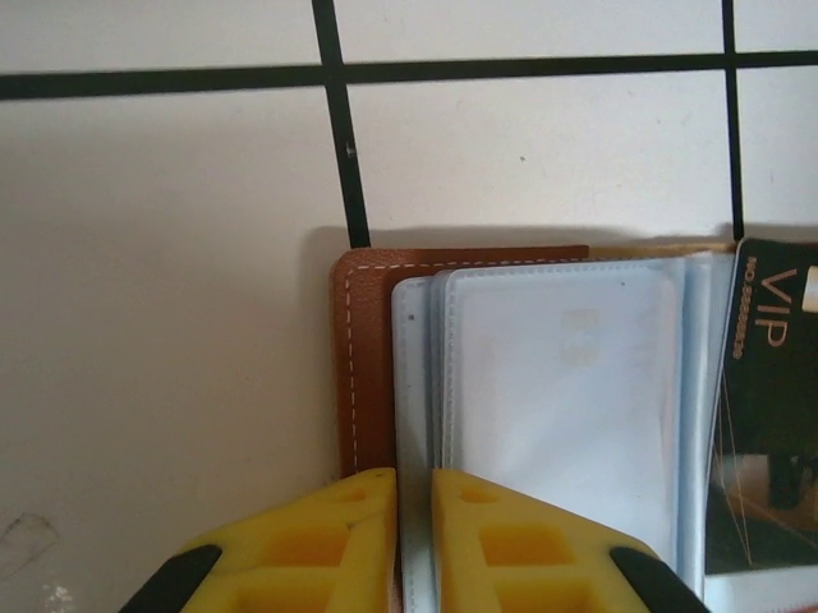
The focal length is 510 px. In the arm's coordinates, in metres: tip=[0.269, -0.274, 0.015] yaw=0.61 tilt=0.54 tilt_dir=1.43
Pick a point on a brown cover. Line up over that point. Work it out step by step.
Brown cover: pixel (366, 358)
Going straight down, the gripper lands at: (413, 492)
Offset right in the image: about -0.007 m
Offset up in the image: about 0.025 m
Image right, in the arm's axes = (cos(yaw), sin(yaw)) = (cos(0.61), sin(0.61)) = (0.820, 0.573)
Image up, in the arm's axes = (-sin(yaw), cos(yaw)) = (-0.573, 0.820)
Move = offset right * image right + offset up * image up = -0.007 * (0.820, 0.573) + 0.025 * (-0.573, 0.820) = (-0.020, 0.016) m
Target = tip + move = (0.269, -0.274) + (-0.020, 0.016) = (0.249, -0.258) m
Distance to move = sqrt((-0.020)^2 + 0.016^2) = 0.026 m
Lined up to begin with (within 0.02 m)? 0.026 >= 0.02, so no
